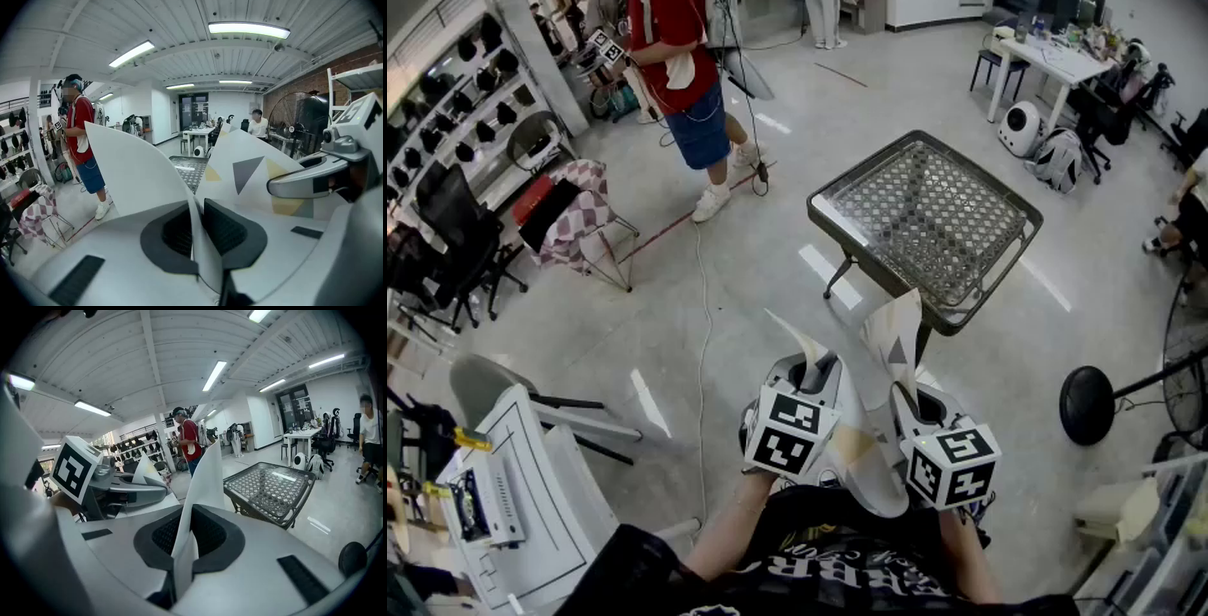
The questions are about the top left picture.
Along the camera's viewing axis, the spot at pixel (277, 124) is 272.0 cm out.
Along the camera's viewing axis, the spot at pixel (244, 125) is 430.1 cm out.
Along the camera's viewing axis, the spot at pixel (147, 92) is 333.7 cm out.
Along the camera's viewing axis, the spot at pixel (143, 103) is 349.5 cm out.
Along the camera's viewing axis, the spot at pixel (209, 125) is 364.9 cm out.
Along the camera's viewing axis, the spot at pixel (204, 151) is 245.4 cm out.
